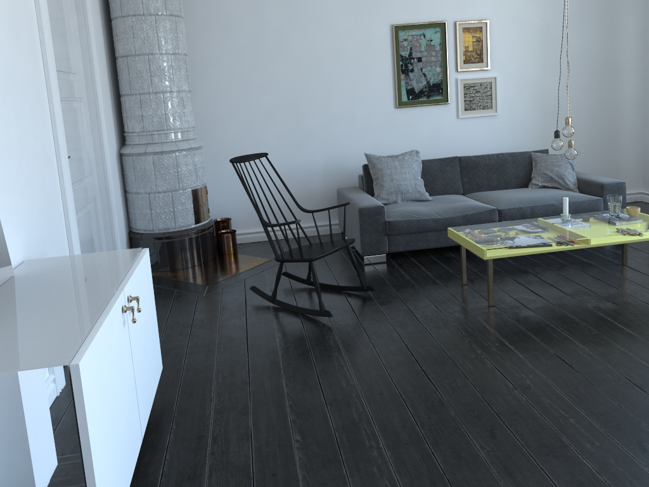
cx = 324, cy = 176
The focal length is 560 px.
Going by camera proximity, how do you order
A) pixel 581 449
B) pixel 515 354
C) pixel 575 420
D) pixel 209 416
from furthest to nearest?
pixel 515 354
pixel 209 416
pixel 575 420
pixel 581 449

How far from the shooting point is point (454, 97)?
18.6ft

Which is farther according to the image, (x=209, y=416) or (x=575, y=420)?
(x=209, y=416)

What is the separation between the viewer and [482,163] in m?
5.40

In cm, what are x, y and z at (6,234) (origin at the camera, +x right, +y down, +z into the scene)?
(-138, 25, 242)

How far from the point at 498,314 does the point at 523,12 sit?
11.5 feet

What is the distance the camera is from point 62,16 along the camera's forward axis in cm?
370

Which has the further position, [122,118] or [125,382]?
[122,118]

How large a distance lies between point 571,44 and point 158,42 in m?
4.12

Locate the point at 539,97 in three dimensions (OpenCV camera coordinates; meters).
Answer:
(2.24, -0.83, 5.82)

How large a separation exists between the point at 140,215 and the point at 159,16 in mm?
1665

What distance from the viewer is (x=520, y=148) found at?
5.86 m

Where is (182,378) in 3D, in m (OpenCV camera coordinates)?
(-0.73, 1.04, 2.88)

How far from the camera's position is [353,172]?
5.62 metres

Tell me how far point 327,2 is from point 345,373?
12.1 feet

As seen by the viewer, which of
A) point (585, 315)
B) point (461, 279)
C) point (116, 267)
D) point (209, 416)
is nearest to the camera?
point (209, 416)

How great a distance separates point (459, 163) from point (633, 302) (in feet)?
7.33

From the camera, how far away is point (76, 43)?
13.0 ft

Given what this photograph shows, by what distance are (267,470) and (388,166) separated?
3246mm

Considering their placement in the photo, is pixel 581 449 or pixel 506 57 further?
pixel 506 57

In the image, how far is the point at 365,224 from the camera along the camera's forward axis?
14.8ft

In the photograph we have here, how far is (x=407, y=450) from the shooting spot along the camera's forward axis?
2181 millimetres

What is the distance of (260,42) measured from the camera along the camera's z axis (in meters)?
5.31
